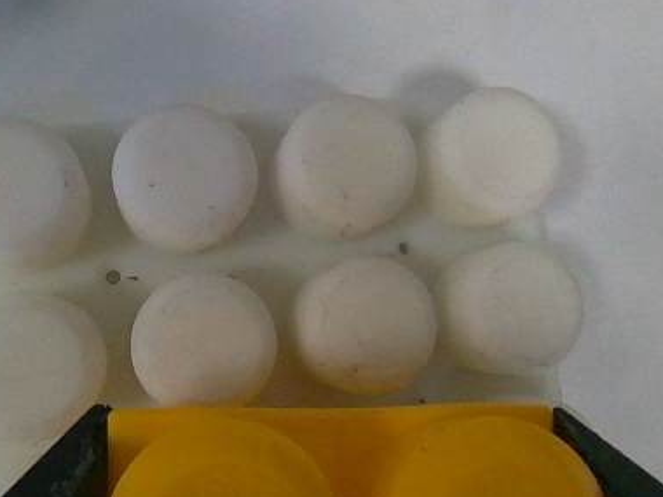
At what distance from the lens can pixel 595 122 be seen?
19.1 centimetres

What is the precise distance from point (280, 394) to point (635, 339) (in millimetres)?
101

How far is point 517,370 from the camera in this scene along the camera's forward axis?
0.459ft

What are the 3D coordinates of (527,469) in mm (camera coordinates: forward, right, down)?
(77, 21, 24)

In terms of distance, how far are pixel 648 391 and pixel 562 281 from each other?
0.058 meters

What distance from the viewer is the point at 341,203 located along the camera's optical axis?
13.6 centimetres

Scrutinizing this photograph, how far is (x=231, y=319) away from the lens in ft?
0.405

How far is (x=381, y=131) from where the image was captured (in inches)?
5.52

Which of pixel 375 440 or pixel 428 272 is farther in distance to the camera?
pixel 428 272

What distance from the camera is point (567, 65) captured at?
191 millimetres

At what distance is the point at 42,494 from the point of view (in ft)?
0.240

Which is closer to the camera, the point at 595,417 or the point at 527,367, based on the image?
the point at 527,367

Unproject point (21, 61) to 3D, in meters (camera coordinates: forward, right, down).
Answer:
(0.148, -0.067, -0.041)

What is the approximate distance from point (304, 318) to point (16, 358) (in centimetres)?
5.2

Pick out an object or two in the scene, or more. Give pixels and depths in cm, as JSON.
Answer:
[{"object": "white studded plastic plate", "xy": [276, 265], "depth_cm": 14.0}, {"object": "orange-yellow two-stud plastic brick", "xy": [339, 449], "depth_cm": 8.7}]

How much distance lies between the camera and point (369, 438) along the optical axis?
0.290 ft

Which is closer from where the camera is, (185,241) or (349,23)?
(185,241)

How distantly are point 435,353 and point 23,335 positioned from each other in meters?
0.079
